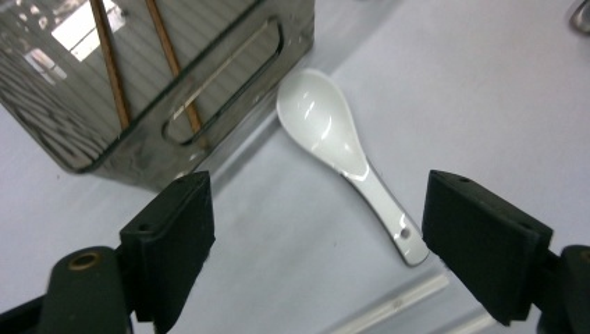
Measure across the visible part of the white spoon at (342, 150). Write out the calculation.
Actual span ≈ 13.7 cm
Opposite edges: (287, 76), (423, 258)
Apparent span = √((423 - 287)² + (258 - 76)²) = 227 px
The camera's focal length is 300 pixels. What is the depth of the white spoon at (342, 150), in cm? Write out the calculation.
Distance = focal length · actual span / apparent span = 300 · 13.7 / 227 = 18.1 cm
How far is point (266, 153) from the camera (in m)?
0.200
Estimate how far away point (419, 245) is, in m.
0.180
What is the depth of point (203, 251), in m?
0.089
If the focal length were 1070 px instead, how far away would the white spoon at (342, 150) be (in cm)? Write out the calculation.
Distance = focal length · actual span / apparent span = 1070 · 13.7 / 227 = 64.6 cm
